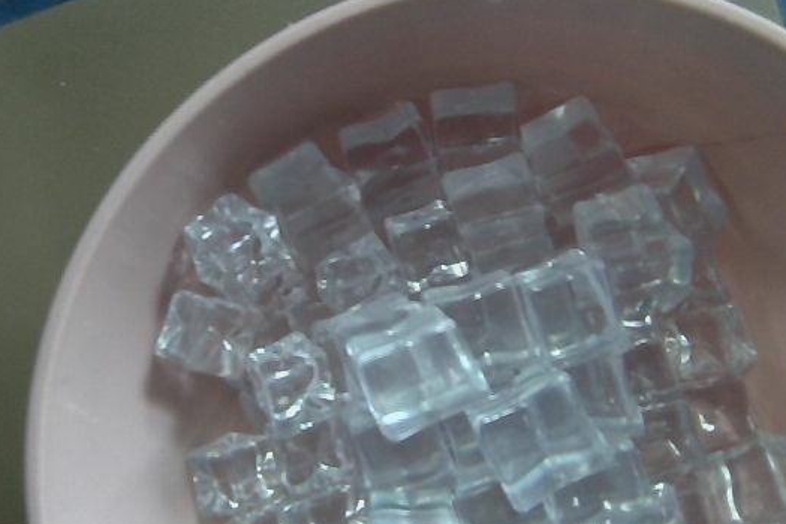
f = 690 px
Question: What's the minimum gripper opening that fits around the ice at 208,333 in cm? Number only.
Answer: 2.3

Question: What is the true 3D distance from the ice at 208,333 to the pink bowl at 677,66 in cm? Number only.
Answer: 13.0

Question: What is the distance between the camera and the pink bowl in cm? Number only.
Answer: 15.5

